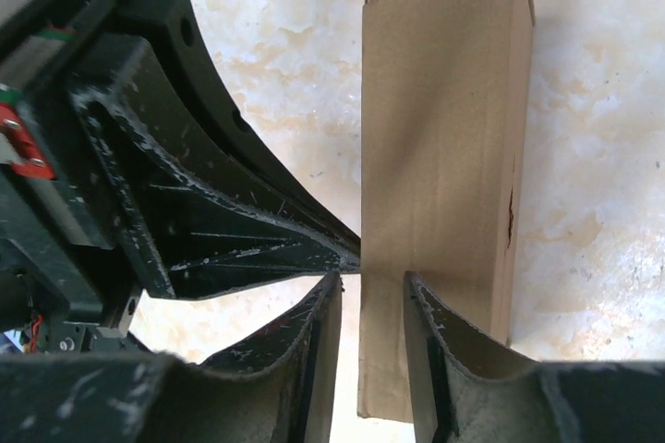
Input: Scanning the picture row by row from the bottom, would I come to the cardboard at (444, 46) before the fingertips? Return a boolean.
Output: False.
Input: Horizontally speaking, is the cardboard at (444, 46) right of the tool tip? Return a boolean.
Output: True
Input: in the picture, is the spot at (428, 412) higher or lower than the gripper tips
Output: In the picture, the spot at (428, 412) appears lower than the gripper tips.
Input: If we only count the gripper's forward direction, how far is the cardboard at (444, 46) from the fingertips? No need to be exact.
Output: Looks like 5 centimetres.
